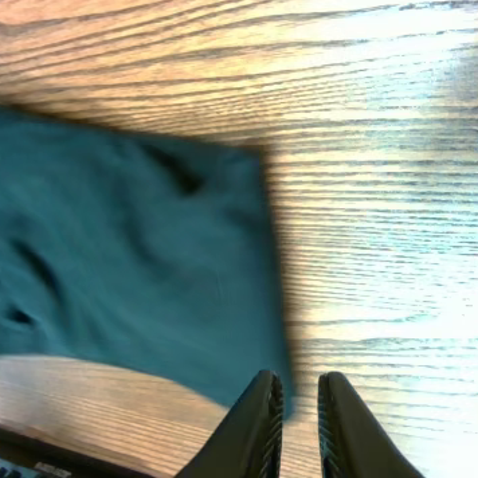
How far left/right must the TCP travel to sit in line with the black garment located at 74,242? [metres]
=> left by 0.133
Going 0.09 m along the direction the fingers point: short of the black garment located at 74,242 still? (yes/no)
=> Yes
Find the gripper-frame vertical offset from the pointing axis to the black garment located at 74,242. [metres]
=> down by 0.040
